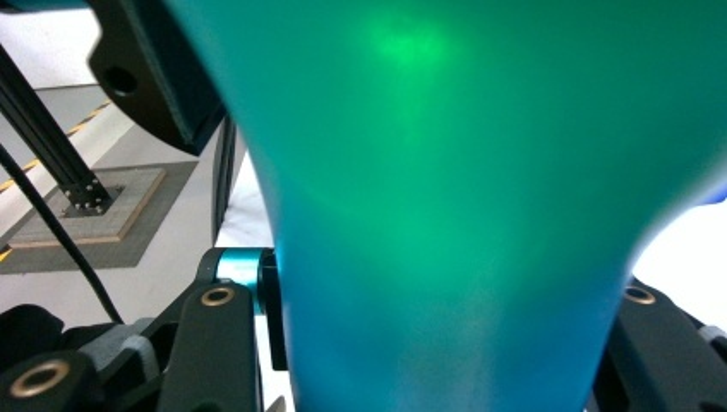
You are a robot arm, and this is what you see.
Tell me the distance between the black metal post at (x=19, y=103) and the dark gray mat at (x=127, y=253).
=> ~582 mm
